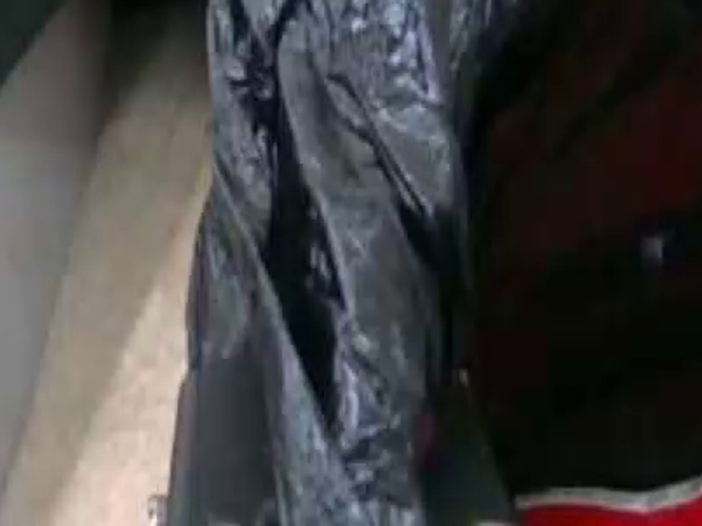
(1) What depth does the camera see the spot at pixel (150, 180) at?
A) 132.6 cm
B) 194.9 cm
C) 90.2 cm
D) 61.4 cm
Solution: C) 90.2 cm
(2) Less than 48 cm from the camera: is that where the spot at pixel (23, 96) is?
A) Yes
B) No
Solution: B) No
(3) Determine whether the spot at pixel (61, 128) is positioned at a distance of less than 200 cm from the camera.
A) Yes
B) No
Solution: A) Yes
